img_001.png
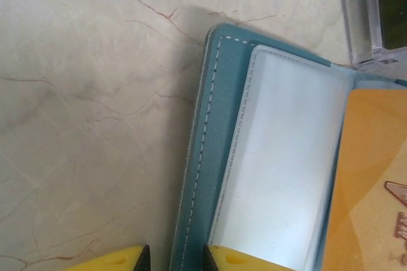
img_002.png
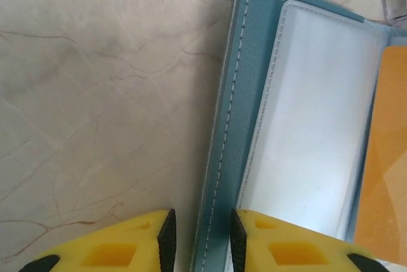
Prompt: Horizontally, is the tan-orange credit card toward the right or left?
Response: right

